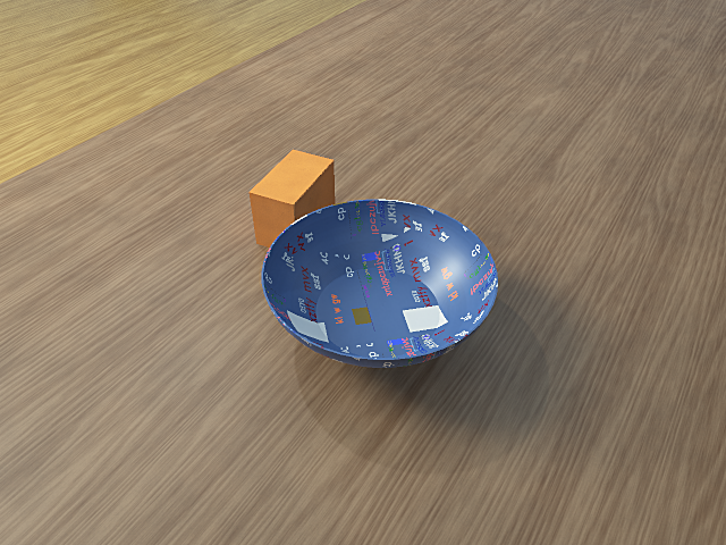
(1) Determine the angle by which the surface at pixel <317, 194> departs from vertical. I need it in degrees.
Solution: Around 0°
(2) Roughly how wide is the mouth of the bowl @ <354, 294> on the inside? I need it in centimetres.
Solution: Around 14.2 cm
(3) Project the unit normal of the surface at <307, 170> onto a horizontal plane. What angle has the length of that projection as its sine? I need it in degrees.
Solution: Around 0°
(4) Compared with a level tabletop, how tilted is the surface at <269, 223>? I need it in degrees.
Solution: Around 90°
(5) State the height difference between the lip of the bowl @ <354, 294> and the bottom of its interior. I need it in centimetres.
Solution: Around 3.7 cm
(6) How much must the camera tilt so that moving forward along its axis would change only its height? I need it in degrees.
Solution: Around 47°
